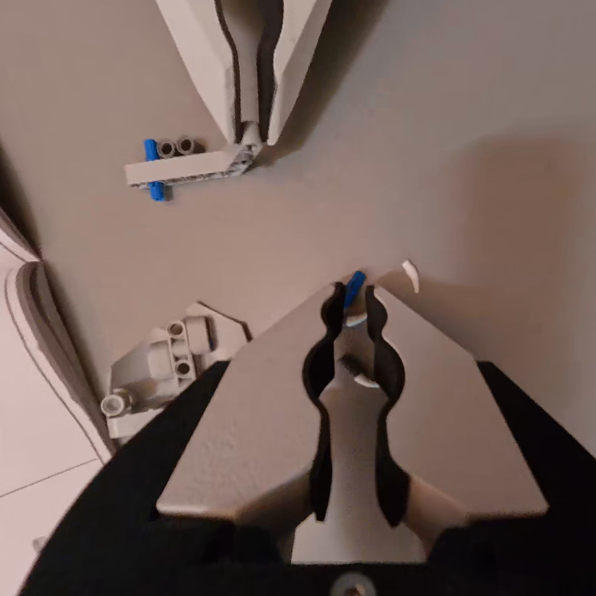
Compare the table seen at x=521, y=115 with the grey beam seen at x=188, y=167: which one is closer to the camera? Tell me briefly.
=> The table, by the look of it.
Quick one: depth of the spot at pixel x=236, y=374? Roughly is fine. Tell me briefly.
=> Maybe 94 millimeters.
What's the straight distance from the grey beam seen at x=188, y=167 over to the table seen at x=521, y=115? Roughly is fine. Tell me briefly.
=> Estimated: 132 millimeters.
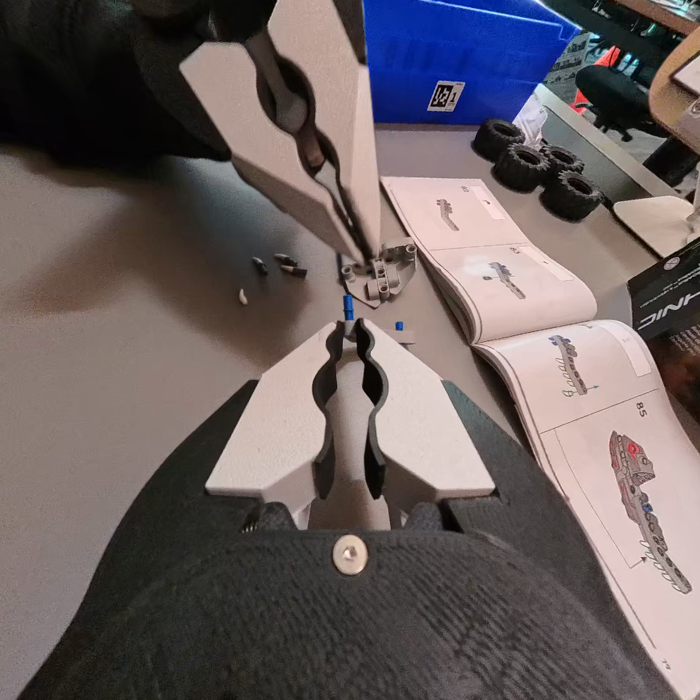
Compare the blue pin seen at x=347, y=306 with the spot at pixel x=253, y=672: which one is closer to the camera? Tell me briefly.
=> The spot at pixel x=253, y=672, by the look of it.
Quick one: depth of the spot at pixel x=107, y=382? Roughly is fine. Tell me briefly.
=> Maybe 154 millimeters.
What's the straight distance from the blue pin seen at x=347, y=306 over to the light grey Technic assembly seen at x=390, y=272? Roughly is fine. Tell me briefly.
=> Estimated: 78 millimeters.
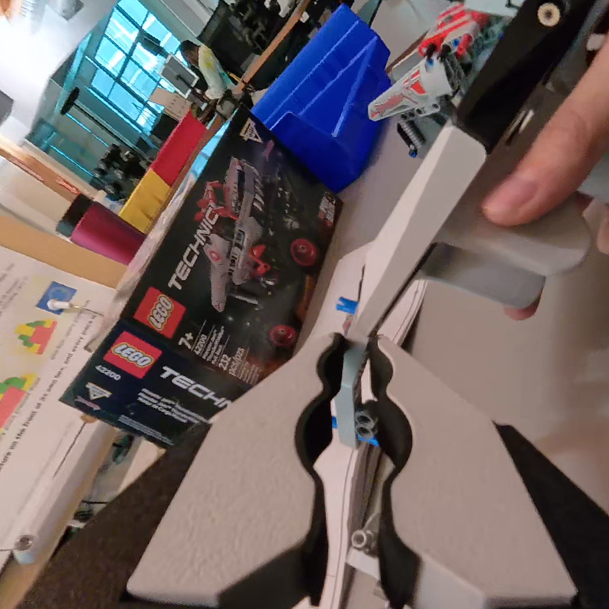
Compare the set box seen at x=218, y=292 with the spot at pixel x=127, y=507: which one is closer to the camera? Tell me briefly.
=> The spot at pixel x=127, y=507, by the look of it.
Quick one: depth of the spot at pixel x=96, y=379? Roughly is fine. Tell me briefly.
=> Maybe 348 millimeters.
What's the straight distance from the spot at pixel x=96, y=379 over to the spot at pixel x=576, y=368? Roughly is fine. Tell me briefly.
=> Estimated: 320 millimeters.
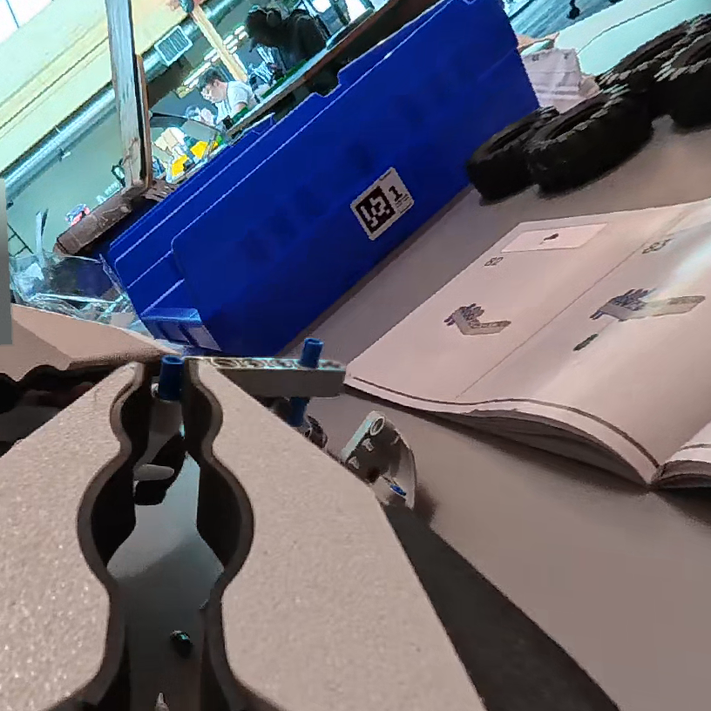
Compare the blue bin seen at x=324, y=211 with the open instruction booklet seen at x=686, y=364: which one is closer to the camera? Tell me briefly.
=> The open instruction booklet, by the look of it.
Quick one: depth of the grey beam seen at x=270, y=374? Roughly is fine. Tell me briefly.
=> Maybe 159 millimeters.
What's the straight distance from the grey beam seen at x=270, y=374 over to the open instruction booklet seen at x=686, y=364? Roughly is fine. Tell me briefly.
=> Estimated: 117 millimeters.
